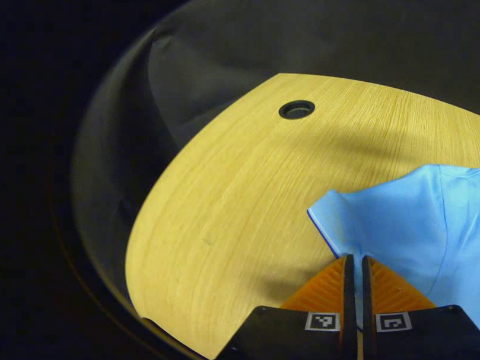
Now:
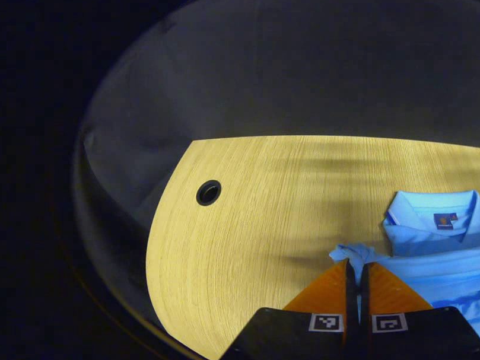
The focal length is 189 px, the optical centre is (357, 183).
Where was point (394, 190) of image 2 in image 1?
out of view
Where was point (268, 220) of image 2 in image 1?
[372, 144]
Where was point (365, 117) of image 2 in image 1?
[476, 88]
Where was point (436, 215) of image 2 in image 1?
out of view
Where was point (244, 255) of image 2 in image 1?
[330, 173]
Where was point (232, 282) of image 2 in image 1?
[296, 204]
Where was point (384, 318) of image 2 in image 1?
on the gripper
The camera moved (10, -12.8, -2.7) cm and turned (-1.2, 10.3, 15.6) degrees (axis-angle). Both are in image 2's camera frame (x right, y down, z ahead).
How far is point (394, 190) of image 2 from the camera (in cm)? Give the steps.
In image 1: out of view, so can't triangulate
Depth ≈ 32.4 cm
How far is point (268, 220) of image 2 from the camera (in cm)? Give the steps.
In image 1: (372, 144)
Lens distortion: too large to triangulate
Depth ≈ 27.4 cm
